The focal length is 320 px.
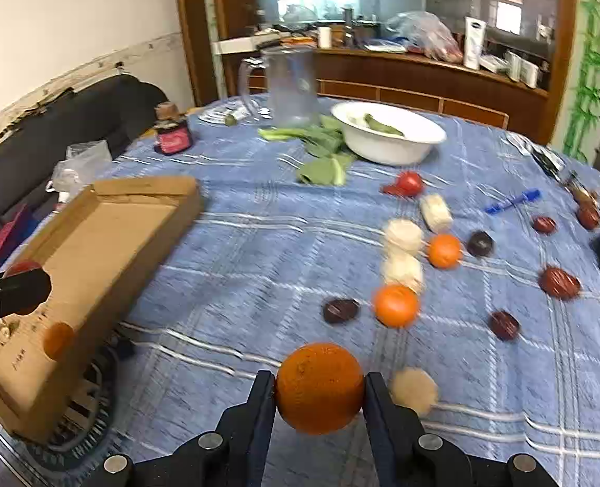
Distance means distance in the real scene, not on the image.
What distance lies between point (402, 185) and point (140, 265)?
0.919ft

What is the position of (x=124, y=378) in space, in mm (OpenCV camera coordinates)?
(-133, 94, 197)

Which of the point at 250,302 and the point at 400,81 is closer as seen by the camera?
the point at 250,302

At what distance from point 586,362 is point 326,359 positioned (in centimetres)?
23.9

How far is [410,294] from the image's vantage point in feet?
0.708

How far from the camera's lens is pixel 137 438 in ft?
0.538

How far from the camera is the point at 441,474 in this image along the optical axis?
0.170 feet

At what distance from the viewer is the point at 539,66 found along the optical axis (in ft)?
2.132

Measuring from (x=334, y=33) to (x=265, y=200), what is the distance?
92.2 cm

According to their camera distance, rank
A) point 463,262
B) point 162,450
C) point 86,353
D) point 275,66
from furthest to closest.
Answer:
point 275,66 → point 463,262 → point 86,353 → point 162,450

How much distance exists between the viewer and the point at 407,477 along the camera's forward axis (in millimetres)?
56

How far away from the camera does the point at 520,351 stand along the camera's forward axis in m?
0.192

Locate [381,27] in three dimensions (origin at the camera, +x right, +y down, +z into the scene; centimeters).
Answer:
(27.7, -81.0, 96.0)

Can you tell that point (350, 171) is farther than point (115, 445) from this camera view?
Yes

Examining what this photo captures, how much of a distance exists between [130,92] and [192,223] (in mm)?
1217

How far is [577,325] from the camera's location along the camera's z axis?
0.199 metres

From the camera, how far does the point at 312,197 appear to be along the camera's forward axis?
353 millimetres

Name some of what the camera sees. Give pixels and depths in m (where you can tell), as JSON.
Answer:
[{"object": "white bowl", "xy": [392, 132]}, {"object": "round orange tangerine", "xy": [320, 388], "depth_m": 0.099}, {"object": "blue checked tablecloth", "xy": [556, 406], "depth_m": 0.151}]
